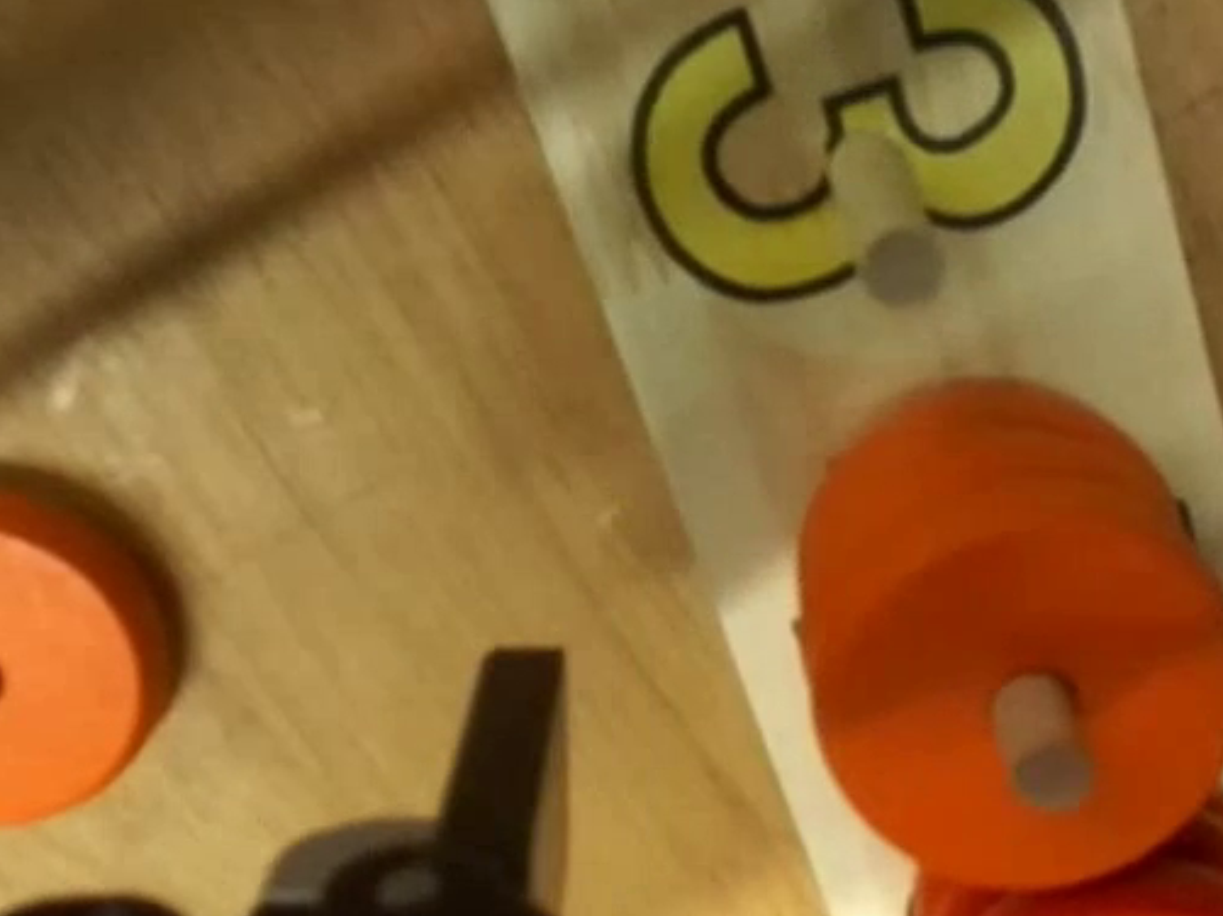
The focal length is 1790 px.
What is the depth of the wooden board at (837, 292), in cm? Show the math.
True span ≈ 5.5 cm
Edges: (628, 368), (1164, 175)
Apparent span = √((1164 - 628)² + (368 - 175)²) = 570 px
Distance from the camera = focal length × true span / apparent span = 1790 × 5.5 / 570 = 17.3 cm
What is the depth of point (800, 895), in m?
0.207
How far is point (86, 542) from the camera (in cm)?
18.2
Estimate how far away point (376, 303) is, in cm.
17.9
